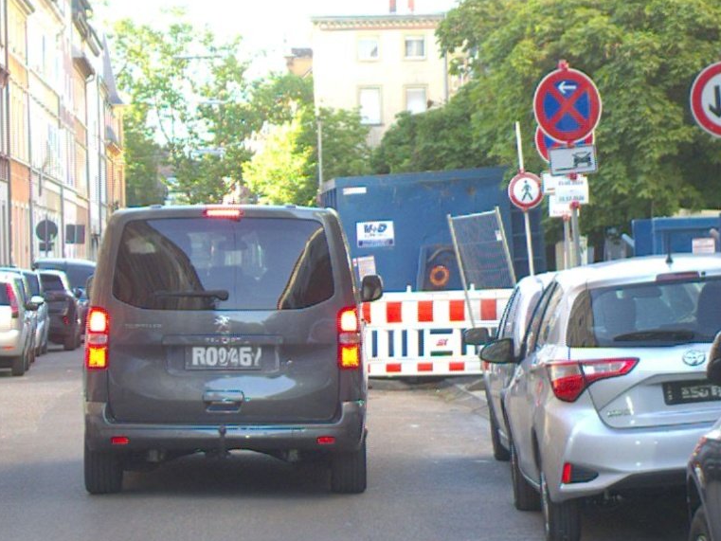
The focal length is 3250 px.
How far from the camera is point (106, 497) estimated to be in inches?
825

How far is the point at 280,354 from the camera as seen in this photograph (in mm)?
20279

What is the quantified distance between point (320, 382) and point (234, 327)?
642 millimetres

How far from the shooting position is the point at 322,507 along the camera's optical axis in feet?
65.7

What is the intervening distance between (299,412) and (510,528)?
1.98 m

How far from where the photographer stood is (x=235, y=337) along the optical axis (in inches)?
802

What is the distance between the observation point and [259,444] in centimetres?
2024

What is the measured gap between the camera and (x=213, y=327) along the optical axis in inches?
802

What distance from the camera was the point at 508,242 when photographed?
40.2 meters

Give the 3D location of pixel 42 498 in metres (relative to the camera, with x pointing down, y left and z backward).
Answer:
(1.48, 2.07, -21.10)

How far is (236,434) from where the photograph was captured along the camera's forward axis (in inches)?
799

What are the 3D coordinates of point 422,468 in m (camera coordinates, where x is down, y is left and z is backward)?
(1.45, -0.45, -23.85)

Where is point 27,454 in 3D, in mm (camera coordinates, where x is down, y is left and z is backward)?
(1485, 2717, -26392)

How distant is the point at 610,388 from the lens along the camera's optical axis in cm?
1715
